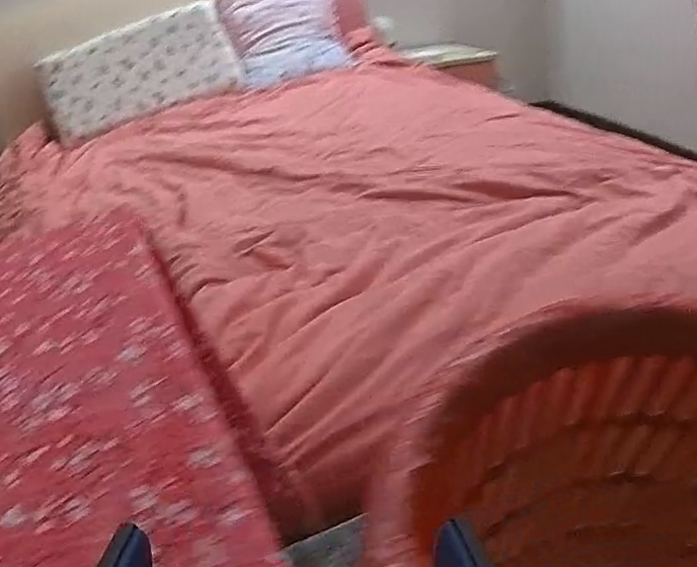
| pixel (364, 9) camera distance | 2.31 meters |
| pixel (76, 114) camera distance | 1.81 meters |
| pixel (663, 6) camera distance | 2.20 meters |
